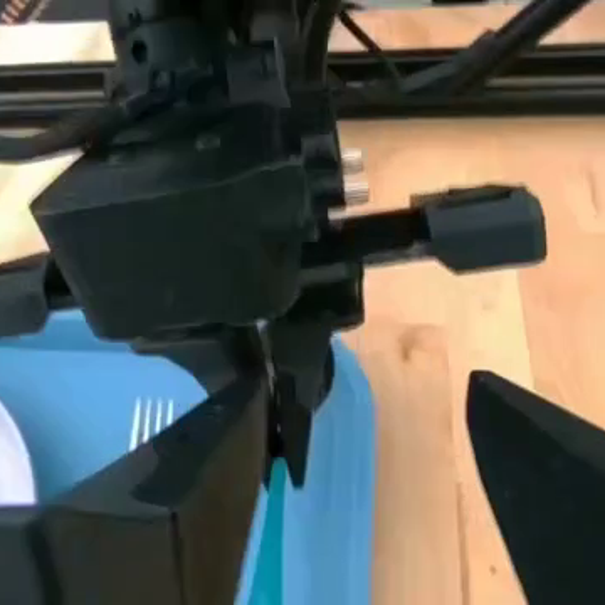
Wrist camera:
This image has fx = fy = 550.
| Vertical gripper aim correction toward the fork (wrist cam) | down |
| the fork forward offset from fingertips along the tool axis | 18 cm |
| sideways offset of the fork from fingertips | 11 cm left |
